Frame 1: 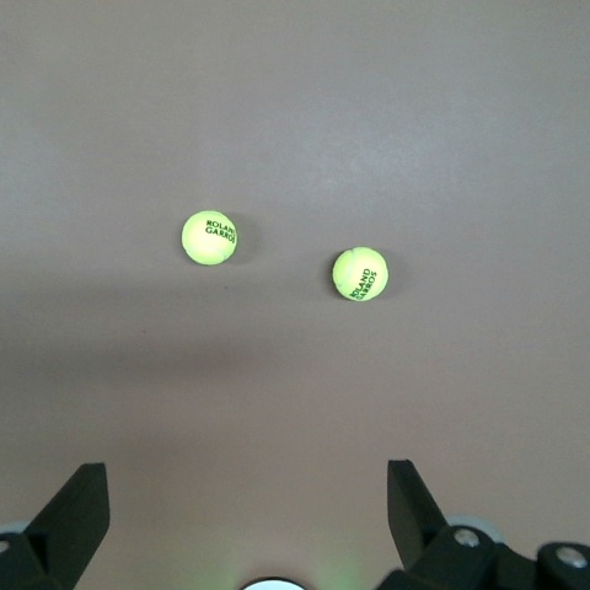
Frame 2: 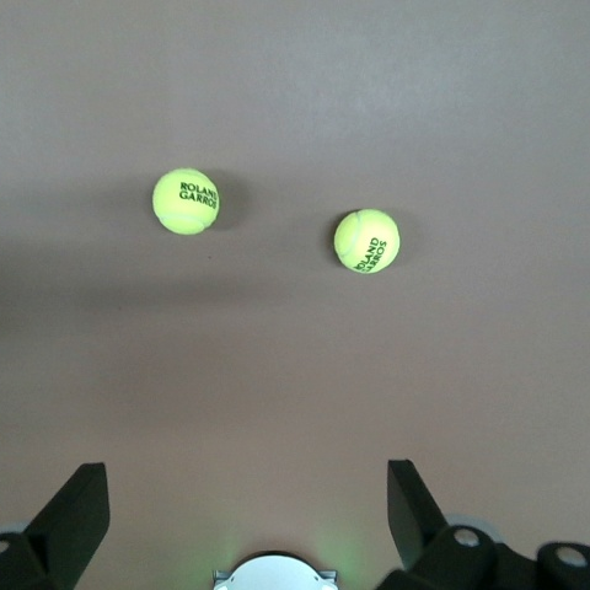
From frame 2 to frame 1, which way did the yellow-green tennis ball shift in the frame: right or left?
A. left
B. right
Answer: B.
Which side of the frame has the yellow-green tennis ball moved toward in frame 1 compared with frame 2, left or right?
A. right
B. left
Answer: A.
